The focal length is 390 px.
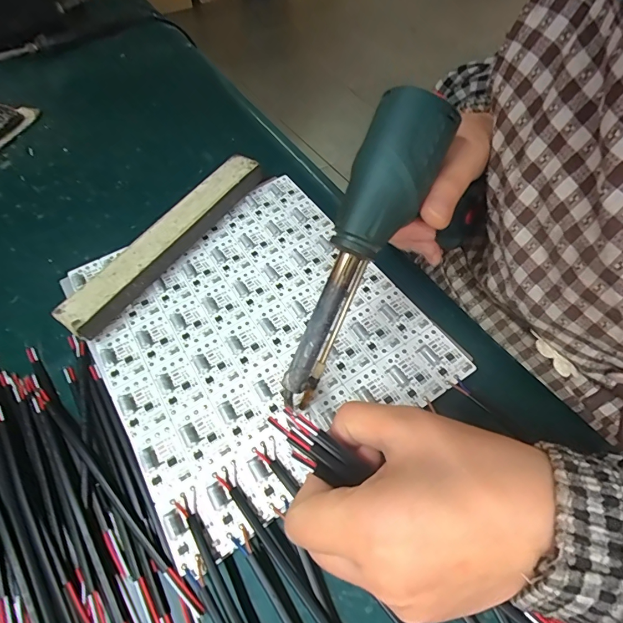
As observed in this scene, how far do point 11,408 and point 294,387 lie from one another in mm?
190

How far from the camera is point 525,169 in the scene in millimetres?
208

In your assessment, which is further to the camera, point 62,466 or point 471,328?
point 471,328

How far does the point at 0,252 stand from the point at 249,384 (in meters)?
0.270

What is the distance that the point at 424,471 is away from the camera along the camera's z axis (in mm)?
158

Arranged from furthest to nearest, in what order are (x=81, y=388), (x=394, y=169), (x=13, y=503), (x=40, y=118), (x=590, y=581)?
(x=40, y=118), (x=81, y=388), (x=13, y=503), (x=394, y=169), (x=590, y=581)

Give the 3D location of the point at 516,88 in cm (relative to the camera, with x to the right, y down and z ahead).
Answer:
(11.0, -12.0, 21.0)

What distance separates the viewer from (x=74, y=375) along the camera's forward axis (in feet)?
0.892

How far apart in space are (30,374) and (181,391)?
112 mm

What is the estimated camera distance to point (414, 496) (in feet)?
0.491

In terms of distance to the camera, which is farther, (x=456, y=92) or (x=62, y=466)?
(x=456, y=92)

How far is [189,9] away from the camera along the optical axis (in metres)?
2.020

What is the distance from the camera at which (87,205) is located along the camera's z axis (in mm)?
377

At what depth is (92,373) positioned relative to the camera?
272 millimetres

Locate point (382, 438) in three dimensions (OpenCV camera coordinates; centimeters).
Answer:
(3.4, 6.0, 18.4)

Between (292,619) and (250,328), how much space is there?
16.8cm

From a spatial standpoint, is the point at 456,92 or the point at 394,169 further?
the point at 456,92

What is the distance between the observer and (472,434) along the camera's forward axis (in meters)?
0.172

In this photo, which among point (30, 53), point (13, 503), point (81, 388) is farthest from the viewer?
point (30, 53)

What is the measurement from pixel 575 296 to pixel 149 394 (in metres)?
0.254

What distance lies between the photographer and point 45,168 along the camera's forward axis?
412 mm

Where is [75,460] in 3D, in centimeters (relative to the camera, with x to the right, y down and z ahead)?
(-14.3, 9.0, 23.7)

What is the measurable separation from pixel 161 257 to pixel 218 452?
150 mm
